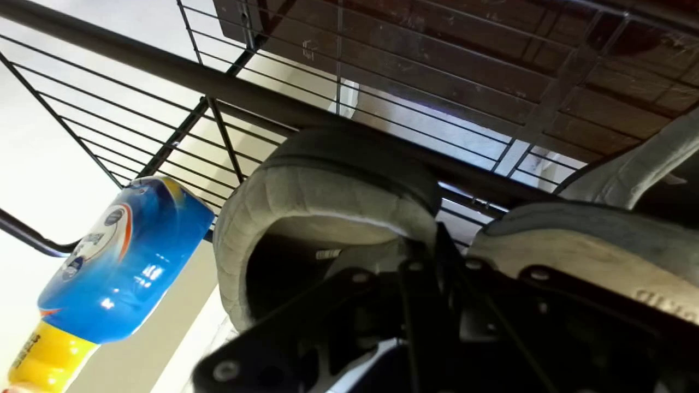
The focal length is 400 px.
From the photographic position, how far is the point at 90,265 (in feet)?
1.074

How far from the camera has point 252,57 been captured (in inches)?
26.27

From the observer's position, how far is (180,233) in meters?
0.357

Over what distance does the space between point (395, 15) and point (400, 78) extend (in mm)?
99

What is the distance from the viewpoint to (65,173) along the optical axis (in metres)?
0.905

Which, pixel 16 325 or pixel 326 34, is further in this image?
pixel 16 325

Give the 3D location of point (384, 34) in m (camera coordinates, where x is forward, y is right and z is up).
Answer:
(0.548, 0.043, 0.226)

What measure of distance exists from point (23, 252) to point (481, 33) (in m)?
0.993

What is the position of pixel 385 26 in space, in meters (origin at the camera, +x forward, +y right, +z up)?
(0.536, 0.044, 0.232)

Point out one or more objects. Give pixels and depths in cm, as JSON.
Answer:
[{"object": "blue plastic spray bottle", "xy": [126, 262], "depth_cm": 33.1}]

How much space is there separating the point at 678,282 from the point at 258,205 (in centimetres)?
14.9

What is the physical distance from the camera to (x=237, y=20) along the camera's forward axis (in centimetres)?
63.4

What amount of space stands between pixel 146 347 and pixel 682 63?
53.34 inches

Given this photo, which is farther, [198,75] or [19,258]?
[19,258]

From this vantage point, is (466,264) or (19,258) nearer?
(466,264)

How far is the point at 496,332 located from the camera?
98 millimetres

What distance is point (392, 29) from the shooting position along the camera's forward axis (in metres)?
0.537

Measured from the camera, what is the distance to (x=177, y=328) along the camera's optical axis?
121.1 centimetres
